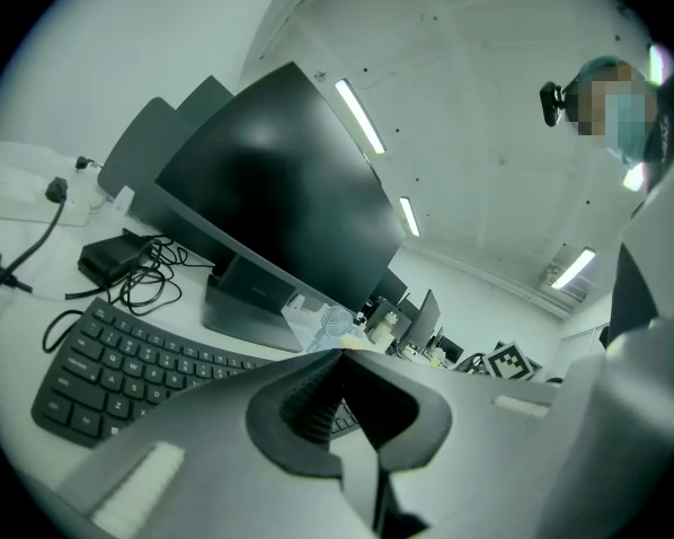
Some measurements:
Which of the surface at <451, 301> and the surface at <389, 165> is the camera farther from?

surface at <451, 301>

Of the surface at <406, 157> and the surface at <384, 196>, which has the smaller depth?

surface at <384, 196>

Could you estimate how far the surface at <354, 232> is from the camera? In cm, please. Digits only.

39

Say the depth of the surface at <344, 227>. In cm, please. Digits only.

36

